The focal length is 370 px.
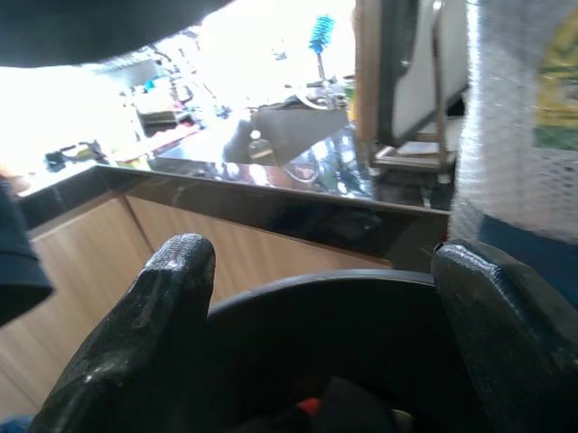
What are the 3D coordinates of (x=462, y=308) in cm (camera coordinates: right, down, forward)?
(4.0, 2.2, 8.6)

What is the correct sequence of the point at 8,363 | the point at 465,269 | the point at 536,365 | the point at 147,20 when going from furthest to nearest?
the point at 8,363
the point at 147,20
the point at 465,269
the point at 536,365

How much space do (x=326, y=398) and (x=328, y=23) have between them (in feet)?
3.167

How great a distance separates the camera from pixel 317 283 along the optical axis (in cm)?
24.0

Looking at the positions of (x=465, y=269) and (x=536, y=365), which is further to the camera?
(x=465, y=269)

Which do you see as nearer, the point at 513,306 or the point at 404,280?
the point at 513,306

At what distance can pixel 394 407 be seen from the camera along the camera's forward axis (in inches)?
10.12

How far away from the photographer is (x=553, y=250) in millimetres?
232

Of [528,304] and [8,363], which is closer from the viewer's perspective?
[528,304]

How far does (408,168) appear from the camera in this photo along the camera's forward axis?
0.481m

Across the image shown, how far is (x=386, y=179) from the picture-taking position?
1.680ft

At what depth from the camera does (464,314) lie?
85mm

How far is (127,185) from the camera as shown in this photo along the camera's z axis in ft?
3.251

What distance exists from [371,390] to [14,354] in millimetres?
1043

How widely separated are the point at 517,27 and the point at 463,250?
16.2 cm

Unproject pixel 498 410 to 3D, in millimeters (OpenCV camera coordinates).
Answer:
(41, 39, 73)

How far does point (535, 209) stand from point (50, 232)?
3.498ft

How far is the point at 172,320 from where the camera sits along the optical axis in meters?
0.067

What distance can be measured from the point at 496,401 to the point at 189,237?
7.8cm

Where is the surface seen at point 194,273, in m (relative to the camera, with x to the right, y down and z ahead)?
(-0.022, 0.013, 0.081)

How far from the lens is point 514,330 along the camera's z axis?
6.6 centimetres

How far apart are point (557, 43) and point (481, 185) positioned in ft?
0.334

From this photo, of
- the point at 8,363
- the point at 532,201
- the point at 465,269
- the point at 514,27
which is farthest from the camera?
the point at 8,363
